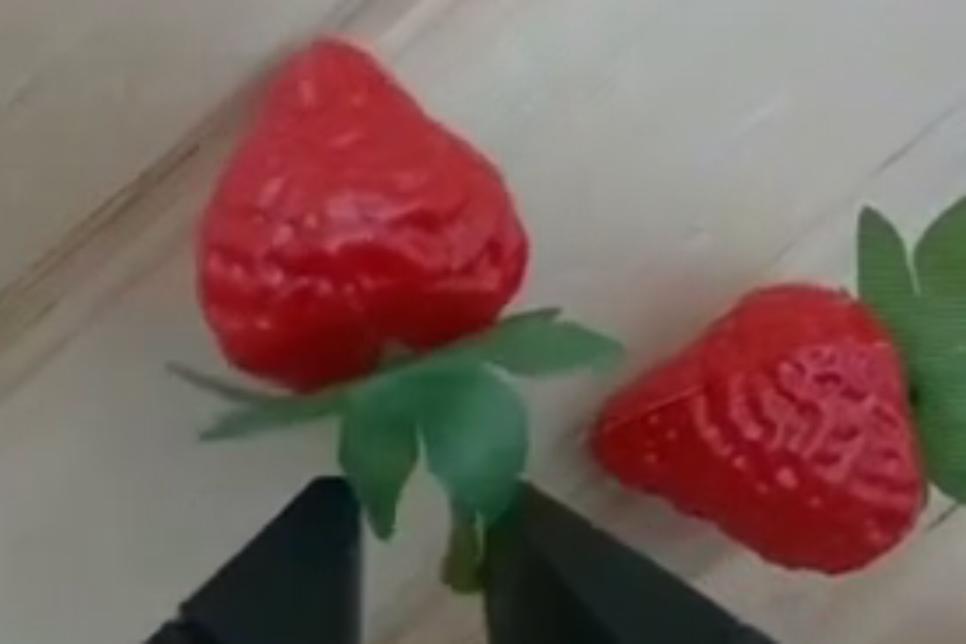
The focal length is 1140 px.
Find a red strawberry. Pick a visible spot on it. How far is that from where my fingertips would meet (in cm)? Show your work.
Where the fingertips would meet: pixel (426, 528), depth ≈ 11.0 cm
Red strawberry: pixel (362, 246), depth ≈ 9.9 cm
Ahead = object depth - fingertip depth = 9.9 - 11.0 = -1.1 cm
Right of the fingertips ≈ -0.7 cm
Down from the fingertips ≈ -2.6 cm
Straight-line distance = √(ahead² + right² + down²) = √((-1.1)² + (-0.7)² + (-2.6)²) = 2.9 cm
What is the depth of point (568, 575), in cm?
8.2
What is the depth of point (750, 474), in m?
0.122
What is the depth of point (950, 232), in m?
0.151
